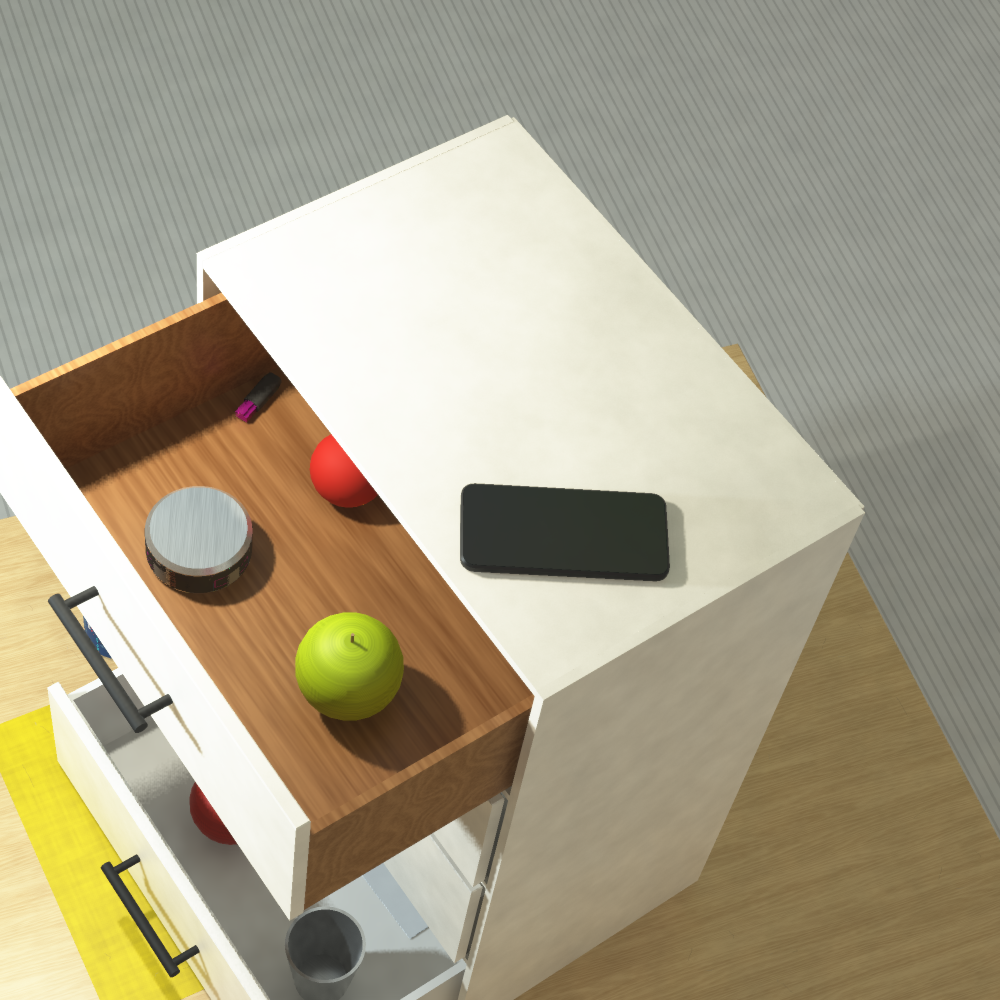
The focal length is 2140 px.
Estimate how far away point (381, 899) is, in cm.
211.5
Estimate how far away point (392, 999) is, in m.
2.061
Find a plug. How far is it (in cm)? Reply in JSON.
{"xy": [258, 396], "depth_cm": 180.0}
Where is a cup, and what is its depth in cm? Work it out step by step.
Position in the image: (324, 952)
Edge pixels: (286, 953), (364, 953)
Span in pixels = 364 − 286 = 78 px
Real span ≈ 7.4 cm
Distance from the camera = focal length × real span / span in pixels = 2140 × 7.4 / 78 = 203.0 cm
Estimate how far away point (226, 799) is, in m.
1.556
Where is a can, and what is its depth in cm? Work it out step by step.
Position in the image: (198, 539)
Edge pixels: (145, 540), (251, 540)
Span in pixels = 251 − 145 = 106 px
Real span ≈ 8.3 cm
Distance from the camera = focal length × real span / span in pixels = 2140 × 8.3 / 106 = 167.6 cm
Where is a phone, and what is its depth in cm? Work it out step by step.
Position in the image: (563, 532)
Edge pixels: (460, 526), (667, 537)
Span in pixels = √((667 − 460)² + (537 − 526)²) = 207 px
Real span ≈ 15.2 cm
Distance from the camera = focal length × real span / span in pixels = 2140 × 15.2 / 207 = 157.1 cm
